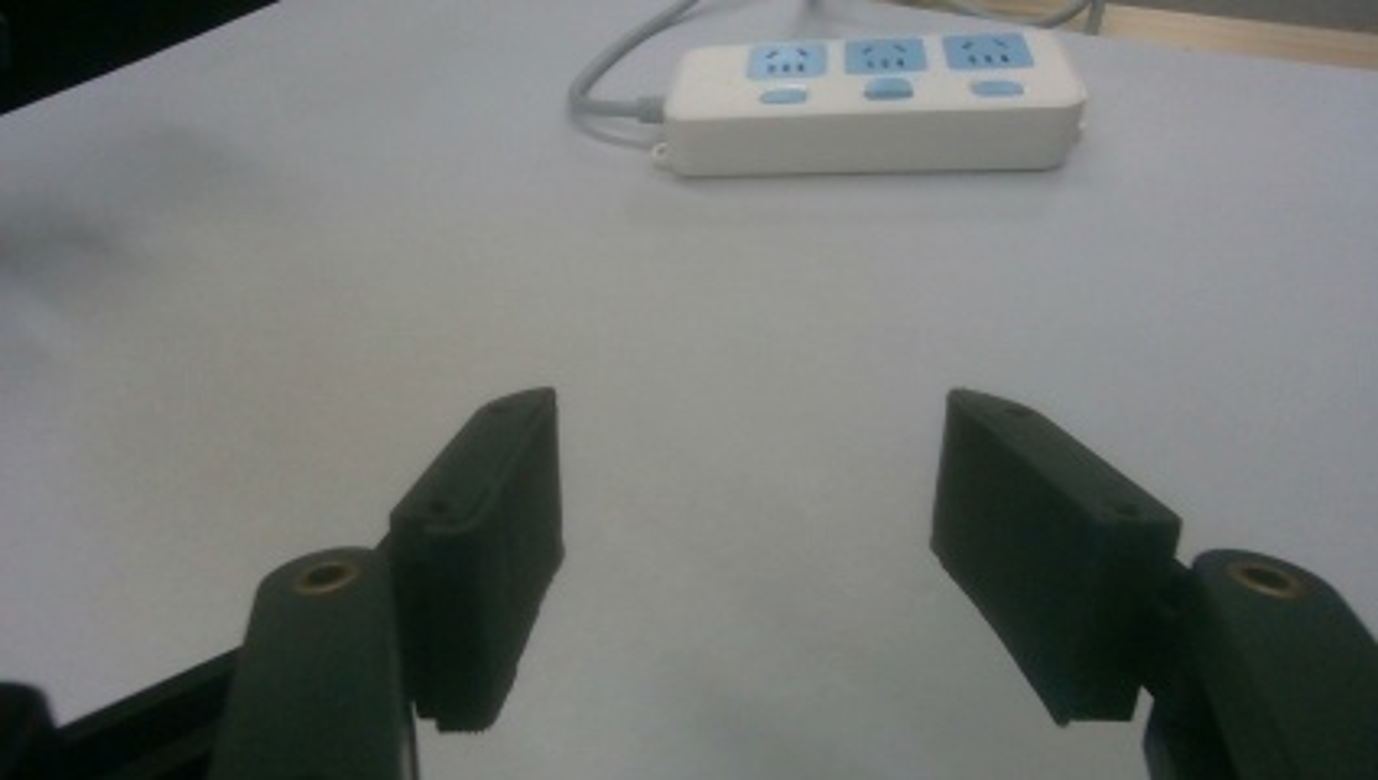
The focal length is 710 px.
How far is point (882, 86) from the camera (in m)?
0.28
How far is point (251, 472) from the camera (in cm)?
22.6
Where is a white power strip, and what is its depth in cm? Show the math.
Pixel: (924, 102)
Edges: (663, 110), (1082, 98)
Size in pixels = √((1082 − 663)² + (110 − 98)²) = 419 px
True size ≈ 16.3 cm
Depth = focal length × true size / size in pixels = 710 × 16.3 / 419 = 27.6 cm
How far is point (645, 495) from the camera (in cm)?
20.4
